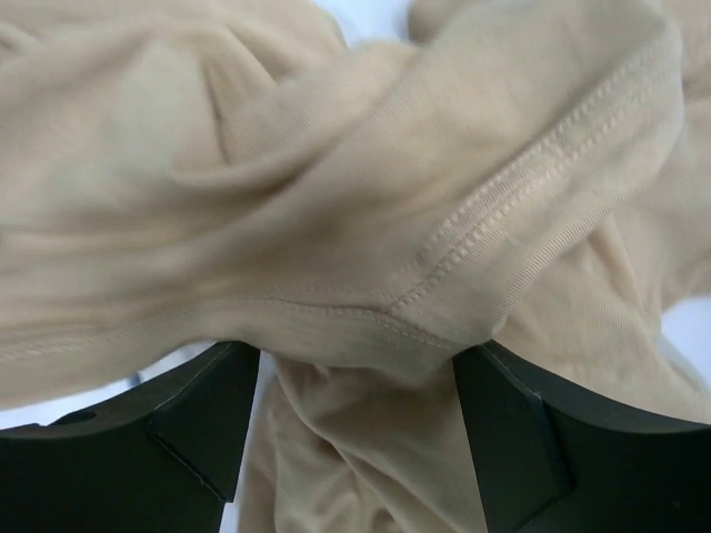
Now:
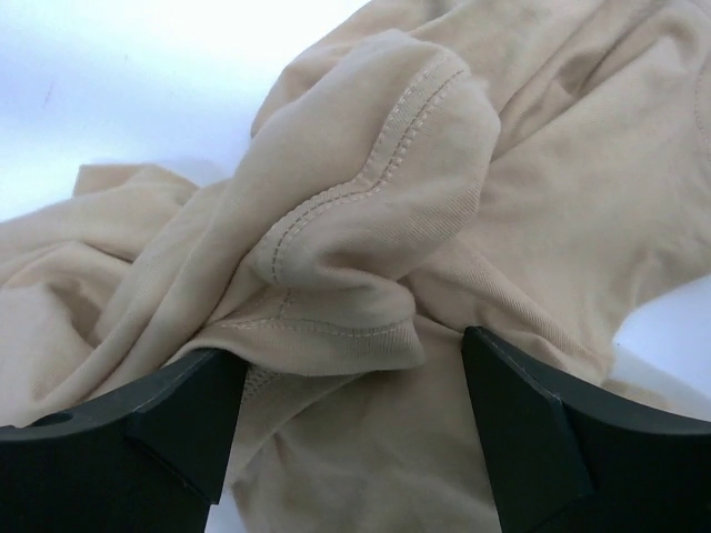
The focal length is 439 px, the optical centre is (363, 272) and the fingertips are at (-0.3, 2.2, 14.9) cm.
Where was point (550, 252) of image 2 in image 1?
[650, 213]
